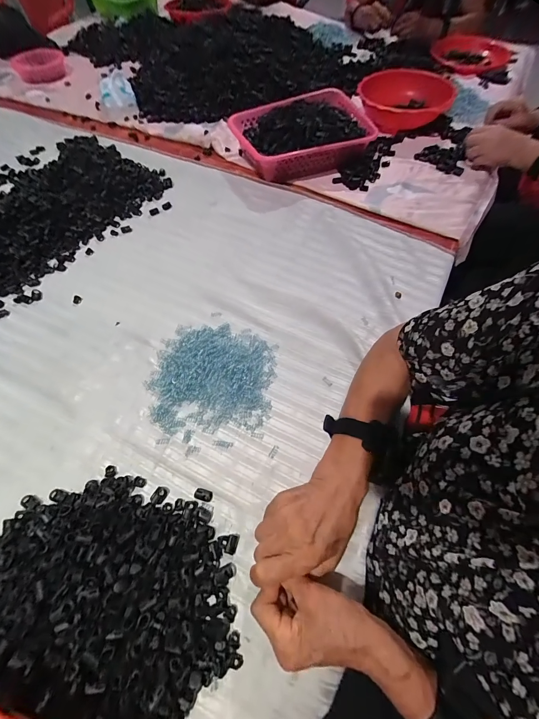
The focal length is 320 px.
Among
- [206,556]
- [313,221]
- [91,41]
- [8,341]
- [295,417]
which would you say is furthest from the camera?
[91,41]

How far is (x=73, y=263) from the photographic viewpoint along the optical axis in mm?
597

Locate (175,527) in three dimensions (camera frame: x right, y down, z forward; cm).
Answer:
(-10.7, 19.0, 35.8)

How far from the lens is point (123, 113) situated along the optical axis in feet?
2.850

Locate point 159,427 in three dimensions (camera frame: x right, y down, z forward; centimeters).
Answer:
(-14.9, 9.3, 42.8)

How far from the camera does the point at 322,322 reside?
526mm

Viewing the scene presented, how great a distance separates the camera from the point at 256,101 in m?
0.911

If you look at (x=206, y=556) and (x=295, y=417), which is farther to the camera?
(x=295, y=417)

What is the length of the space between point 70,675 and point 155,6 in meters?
2.083

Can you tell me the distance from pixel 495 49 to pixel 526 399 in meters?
1.516

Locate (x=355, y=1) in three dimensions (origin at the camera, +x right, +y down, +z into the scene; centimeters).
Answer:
(40.7, -168.6, 148.4)

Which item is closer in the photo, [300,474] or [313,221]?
[300,474]

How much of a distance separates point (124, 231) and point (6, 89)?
883 mm

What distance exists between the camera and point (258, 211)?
27.11 inches

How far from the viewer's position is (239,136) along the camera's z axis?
0.703m

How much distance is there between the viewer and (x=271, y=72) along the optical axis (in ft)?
2.896

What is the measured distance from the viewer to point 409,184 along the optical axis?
29.48 inches

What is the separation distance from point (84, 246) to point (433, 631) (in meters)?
0.769

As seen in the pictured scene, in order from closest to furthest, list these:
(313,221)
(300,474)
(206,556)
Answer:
(206,556)
(300,474)
(313,221)

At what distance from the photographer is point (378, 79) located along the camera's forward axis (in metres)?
0.893

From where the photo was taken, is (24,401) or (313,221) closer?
(24,401)

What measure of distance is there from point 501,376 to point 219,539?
33.5 centimetres

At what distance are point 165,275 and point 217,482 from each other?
383 mm
